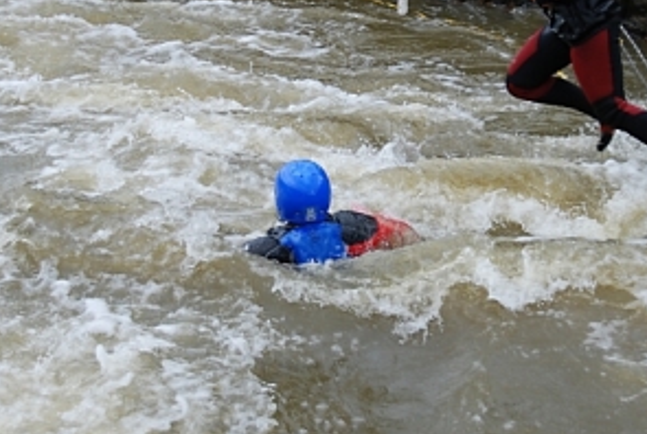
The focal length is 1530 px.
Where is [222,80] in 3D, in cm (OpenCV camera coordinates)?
(-54, -73, 817)

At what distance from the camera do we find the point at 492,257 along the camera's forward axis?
5686 millimetres

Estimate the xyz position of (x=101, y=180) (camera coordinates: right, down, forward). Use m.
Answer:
(-0.96, -0.16, 6.72)

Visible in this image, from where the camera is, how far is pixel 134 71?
330 inches

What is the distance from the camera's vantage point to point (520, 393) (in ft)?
16.0

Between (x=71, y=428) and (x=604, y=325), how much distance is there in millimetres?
1811

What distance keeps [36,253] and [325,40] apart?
3427 mm

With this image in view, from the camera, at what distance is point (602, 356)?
16.6 feet

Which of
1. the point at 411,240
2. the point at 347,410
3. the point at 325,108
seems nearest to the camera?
the point at 347,410

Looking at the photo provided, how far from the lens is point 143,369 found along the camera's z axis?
5078 mm

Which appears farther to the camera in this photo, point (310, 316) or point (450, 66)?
point (450, 66)

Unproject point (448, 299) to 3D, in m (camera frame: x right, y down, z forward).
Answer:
(0.45, 0.29, 5.48)

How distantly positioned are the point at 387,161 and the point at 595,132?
1.14 meters

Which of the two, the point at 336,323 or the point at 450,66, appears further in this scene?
the point at 450,66

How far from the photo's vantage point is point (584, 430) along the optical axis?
15.3 ft

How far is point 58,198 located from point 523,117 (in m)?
2.43

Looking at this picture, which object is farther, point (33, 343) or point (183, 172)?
point (183, 172)

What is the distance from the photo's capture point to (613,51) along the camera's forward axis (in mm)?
6270

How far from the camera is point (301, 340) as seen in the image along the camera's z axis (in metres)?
5.30

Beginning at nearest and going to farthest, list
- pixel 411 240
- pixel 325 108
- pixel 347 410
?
pixel 347 410 < pixel 411 240 < pixel 325 108

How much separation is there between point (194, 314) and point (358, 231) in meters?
0.72

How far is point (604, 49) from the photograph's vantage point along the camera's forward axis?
6.24m

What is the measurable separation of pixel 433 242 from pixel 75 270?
136 cm
